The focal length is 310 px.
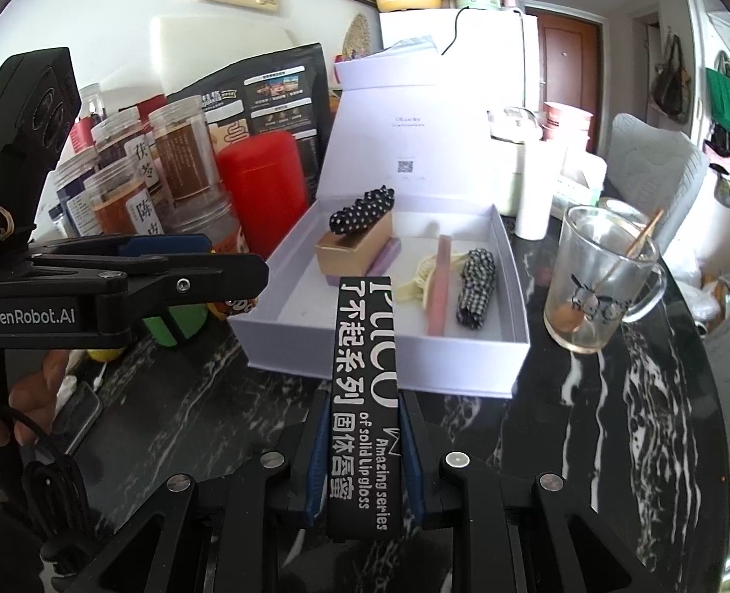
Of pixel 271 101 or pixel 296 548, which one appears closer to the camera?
pixel 296 548

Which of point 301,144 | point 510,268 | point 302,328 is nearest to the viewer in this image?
point 302,328

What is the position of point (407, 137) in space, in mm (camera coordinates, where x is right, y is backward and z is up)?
(57, -383, 214)

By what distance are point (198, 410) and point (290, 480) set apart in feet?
0.681

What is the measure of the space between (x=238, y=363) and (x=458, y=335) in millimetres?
199

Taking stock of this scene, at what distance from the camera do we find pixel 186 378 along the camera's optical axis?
257 millimetres

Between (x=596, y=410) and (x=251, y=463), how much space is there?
24.8 centimetres

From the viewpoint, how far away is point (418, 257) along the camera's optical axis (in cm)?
36.0

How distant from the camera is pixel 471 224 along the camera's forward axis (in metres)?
0.364

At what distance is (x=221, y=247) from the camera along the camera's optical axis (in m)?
0.299

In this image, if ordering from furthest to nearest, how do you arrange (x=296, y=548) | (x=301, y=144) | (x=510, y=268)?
1. (x=301, y=144)
2. (x=510, y=268)
3. (x=296, y=548)

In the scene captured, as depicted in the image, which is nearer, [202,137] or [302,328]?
[302,328]

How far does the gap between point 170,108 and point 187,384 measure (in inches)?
10.46

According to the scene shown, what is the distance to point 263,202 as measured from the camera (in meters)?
0.334

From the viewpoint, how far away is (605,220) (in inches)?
8.22

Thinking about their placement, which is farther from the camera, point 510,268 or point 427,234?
point 427,234

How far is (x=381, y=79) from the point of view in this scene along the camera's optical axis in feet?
1.351

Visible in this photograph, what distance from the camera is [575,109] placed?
377 mm

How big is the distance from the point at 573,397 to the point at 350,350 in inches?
7.75

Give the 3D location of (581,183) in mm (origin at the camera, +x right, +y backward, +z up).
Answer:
(319, -364, 174)

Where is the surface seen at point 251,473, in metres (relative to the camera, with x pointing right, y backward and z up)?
(-0.030, -0.069, -0.046)

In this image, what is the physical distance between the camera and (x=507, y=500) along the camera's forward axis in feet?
0.206

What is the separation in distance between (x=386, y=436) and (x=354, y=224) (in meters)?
0.221
